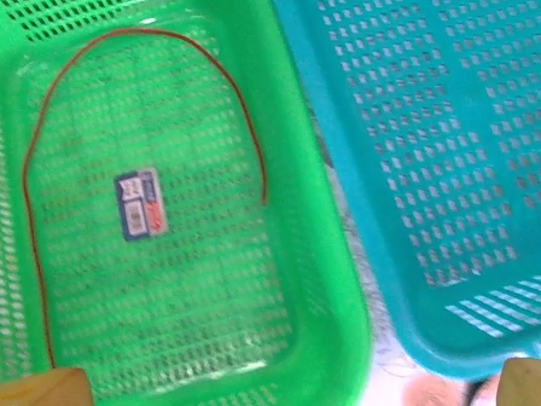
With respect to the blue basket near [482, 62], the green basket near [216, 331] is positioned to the left in the frame.
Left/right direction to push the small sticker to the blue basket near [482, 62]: right.
